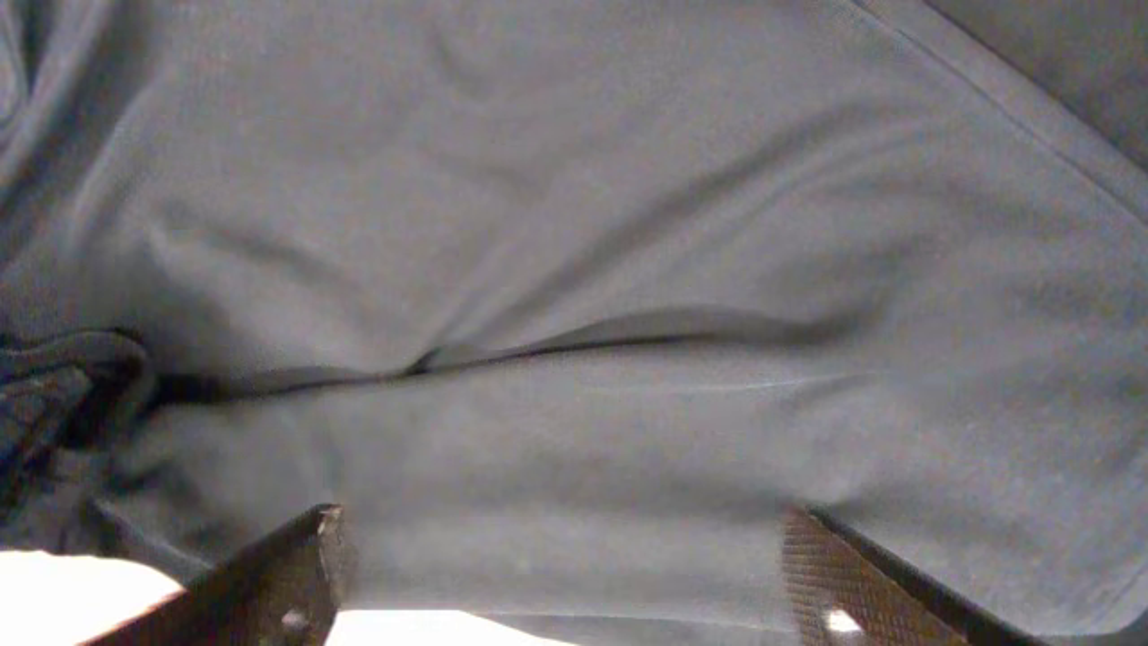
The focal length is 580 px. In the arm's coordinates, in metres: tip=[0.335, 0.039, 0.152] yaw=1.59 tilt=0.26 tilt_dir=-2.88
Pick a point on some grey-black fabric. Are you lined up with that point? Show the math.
Grey-black fabric: at (583, 279)
Spot straight below the gripper: (593, 334)
Error right in the picture ≈ -0.005 m
Error up in the picture ≈ 0.024 m
Picture right, in the arm's axes = (cos(yaw), sin(yaw)) = (cos(1.59), sin(1.59)) = (-0.019, 1.000)
Picture up, in the arm's axes = (-sin(yaw), cos(yaw)) = (-1.000, -0.019)
Move = error right * picture right + error up * picture up = -0.005 * (-0.019, 1.000) + 0.024 * (-1.000, -0.019) = (-0.024, -0.005) m
New position = tip + move = (0.335, 0.039) + (-0.024, -0.005) = (0.311, 0.034) m
Length of the move = sqrt((-0.024)^2 + (-0.005)^2) = 0.025 m
Lined up (within 0.02 m)? 0.025 >= 0.02, so no
